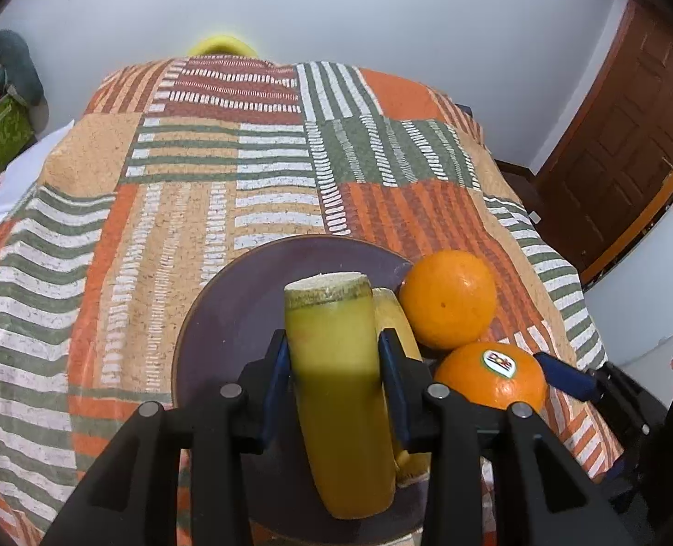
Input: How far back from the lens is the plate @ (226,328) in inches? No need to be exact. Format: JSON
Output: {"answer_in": 6}
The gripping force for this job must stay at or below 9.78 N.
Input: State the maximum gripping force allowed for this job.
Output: The maximum gripping force allowed is 9.78 N.
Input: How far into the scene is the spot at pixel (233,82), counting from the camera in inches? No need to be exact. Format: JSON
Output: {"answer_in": 12}
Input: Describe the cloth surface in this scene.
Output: It is a patchwork-patterned cloth with orange, green, tan and white stripes.
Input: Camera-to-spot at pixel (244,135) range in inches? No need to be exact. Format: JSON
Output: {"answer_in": 11}
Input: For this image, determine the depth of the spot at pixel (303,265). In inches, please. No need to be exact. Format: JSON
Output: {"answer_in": 7}
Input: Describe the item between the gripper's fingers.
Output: A yellow-green cylindrical piece with a cut top
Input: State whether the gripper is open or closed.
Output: The gripper is partly open, with its two fingers apart.
